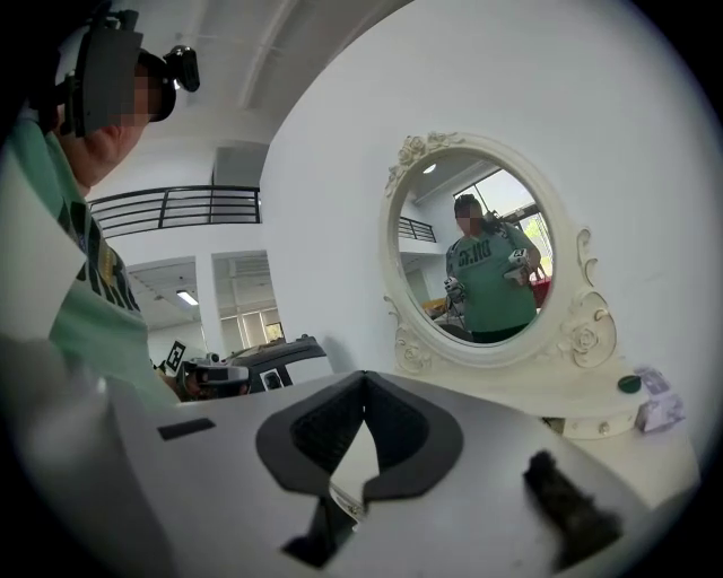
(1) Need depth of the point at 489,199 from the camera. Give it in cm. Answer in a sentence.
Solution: Relative to the camera, the point at 489,199 sits at a depth of 36.6 centimetres.
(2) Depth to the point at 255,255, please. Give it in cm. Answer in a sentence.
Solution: The picture puts the point at 255,255 at a depth of 240.9 centimetres.
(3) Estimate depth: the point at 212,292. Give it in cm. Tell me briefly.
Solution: The point at 212,292 is at a depth of 177.2 centimetres.
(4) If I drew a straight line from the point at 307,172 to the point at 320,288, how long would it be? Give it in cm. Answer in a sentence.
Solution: The direct distance between the point at 307,172 and the point at 320,288 works out to 82.9 centimetres.
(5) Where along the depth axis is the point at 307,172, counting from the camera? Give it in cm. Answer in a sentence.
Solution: The distance between the lens and the point at 307,172 is 102.8 centimetres.
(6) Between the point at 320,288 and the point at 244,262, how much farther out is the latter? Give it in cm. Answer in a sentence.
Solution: The additional distance from the camera to the point at 244,262, beyond the point at 320,288, is 156.6 centimetres.
